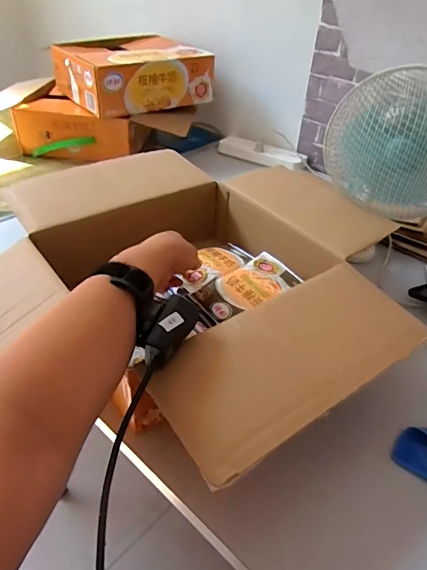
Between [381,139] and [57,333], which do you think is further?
[381,139]

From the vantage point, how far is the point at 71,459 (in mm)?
292

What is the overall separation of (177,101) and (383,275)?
68.9cm

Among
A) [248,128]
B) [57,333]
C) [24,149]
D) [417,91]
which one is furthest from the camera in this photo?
[248,128]

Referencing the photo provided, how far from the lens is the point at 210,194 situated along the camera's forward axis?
27.99 inches

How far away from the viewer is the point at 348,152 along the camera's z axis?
65.3 cm

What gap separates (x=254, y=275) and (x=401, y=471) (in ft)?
0.91

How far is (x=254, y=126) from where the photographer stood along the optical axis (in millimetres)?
1205

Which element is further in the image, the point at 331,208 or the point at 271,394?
the point at 331,208

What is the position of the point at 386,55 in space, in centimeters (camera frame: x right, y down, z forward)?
(35.2, -46.6, 87.8)

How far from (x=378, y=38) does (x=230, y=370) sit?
0.82m

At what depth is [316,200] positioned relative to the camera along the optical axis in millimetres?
675

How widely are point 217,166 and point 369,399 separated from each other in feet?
2.82

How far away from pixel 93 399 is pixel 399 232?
67.6 centimetres

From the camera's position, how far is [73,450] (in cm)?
29.2

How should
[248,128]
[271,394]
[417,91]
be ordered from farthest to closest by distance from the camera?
[248,128] > [417,91] > [271,394]

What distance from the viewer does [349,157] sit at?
25.93 inches

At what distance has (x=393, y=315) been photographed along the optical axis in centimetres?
47.7

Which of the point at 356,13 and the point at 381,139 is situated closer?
the point at 381,139

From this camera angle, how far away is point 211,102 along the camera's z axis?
114.4 centimetres

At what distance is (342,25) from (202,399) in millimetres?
888

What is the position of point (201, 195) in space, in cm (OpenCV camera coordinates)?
(-1.9, -14.5, 70.1)

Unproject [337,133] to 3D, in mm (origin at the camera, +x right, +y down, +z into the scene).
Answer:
(183, -224, 640)
